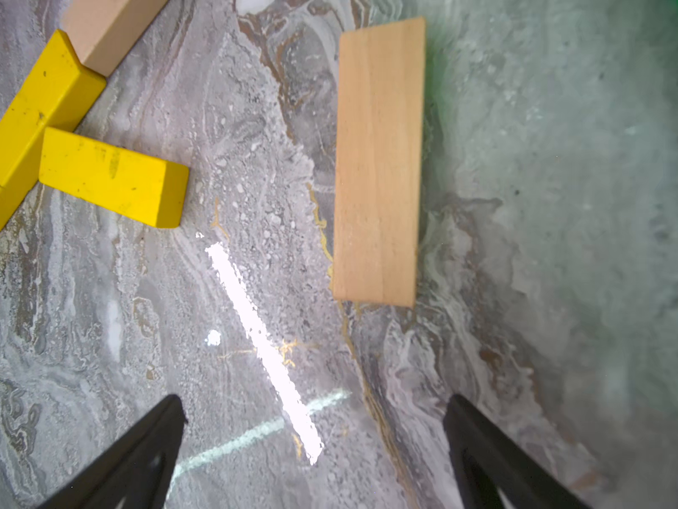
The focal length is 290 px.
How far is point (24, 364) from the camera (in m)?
0.196
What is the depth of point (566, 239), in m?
0.094
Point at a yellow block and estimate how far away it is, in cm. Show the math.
Pixel: (136, 184)
Endpoints: (104, 207), (120, 148)
Size in the image = √((120 − 104)² + (207 − 148)²) = 61 px
Actual size ≈ 2.9 cm
Distance = focal length × actual size ÷ size in the image = 290 × 2.9 ÷ 61 = 13.8 cm
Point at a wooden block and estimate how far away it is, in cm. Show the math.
Pixel: (382, 54)
Endpoints: (336, 159), (420, 162)
Size in the image = √((420 − 336)² + (162 − 159)²) = 84 px
Actual size ≈ 2.9 cm
Distance = focal length × actual size ÷ size in the image = 290 × 2.9 ÷ 84 = 10.0 cm
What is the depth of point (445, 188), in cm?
10.5
